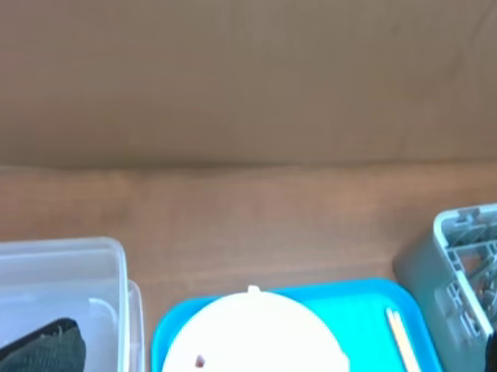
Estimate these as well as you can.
To face the chopsticks at (409, 367) head-on, the hand should translate 133 mm to the right and 305 mm down.
To grasp the white plate at (247, 360), the jaws have to slide left.
